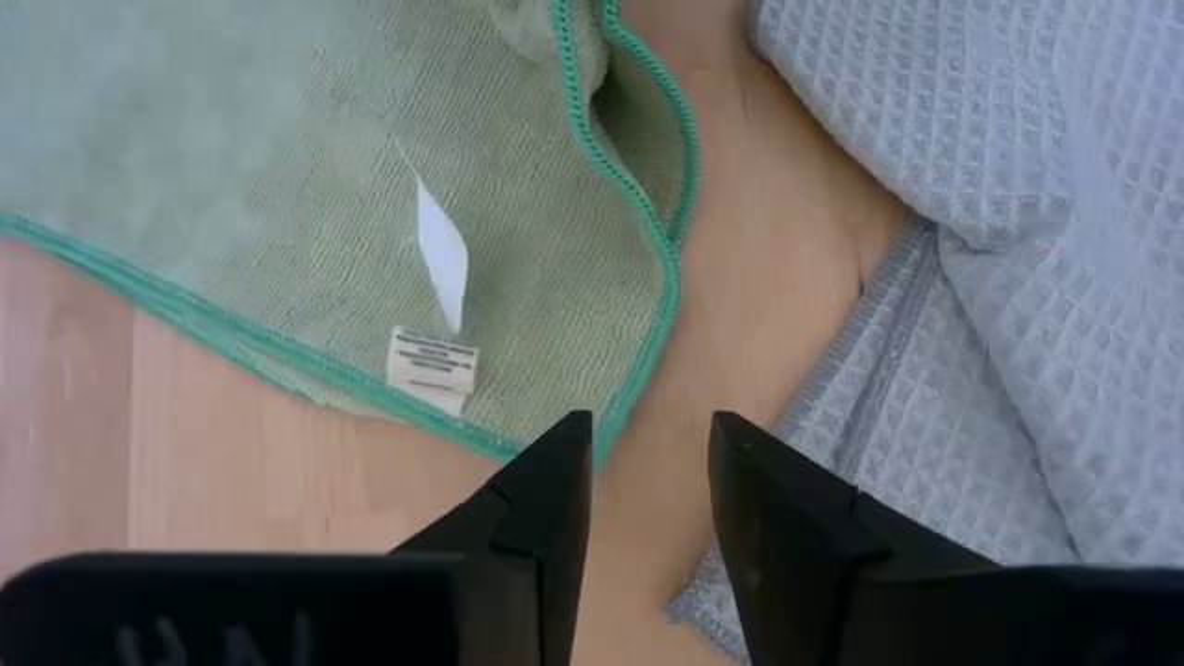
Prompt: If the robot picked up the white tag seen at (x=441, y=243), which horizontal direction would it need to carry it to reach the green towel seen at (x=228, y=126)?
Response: left

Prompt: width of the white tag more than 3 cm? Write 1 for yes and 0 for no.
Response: 0

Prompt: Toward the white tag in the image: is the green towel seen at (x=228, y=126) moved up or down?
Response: down

